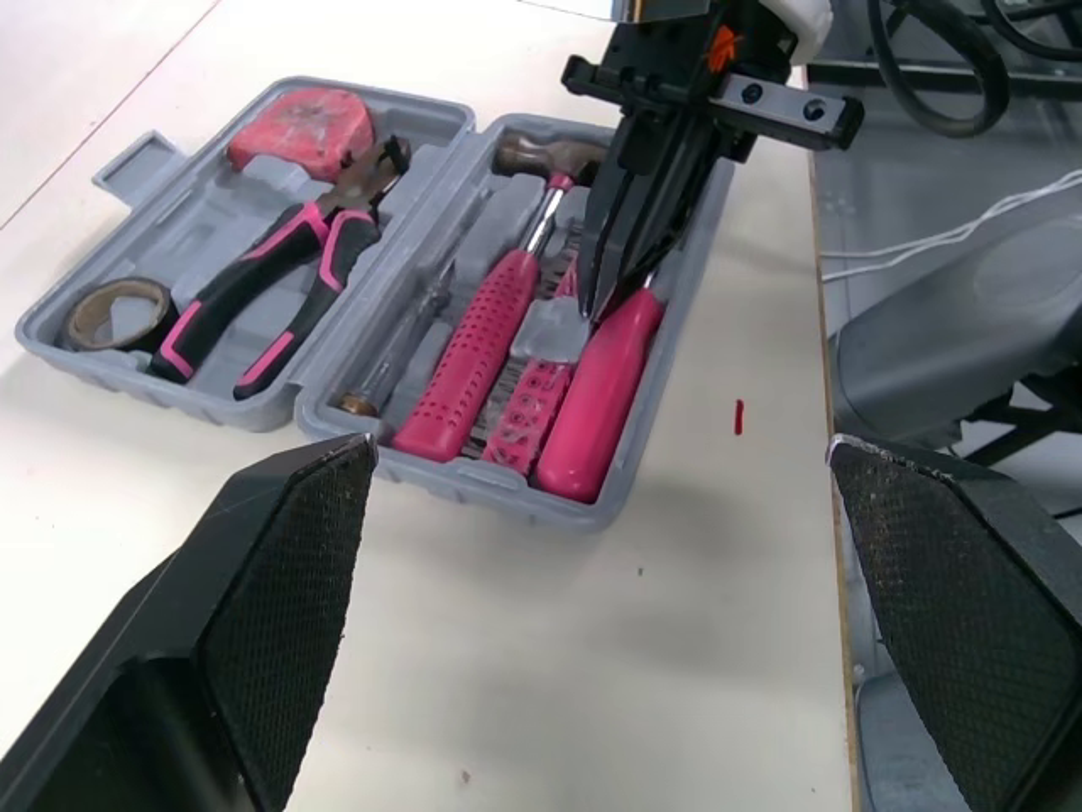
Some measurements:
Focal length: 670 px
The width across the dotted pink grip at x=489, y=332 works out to 2 cm.
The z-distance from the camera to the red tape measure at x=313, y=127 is 32 cm.
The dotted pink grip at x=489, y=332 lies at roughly 25 cm from the camera.
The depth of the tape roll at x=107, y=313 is 27 cm.
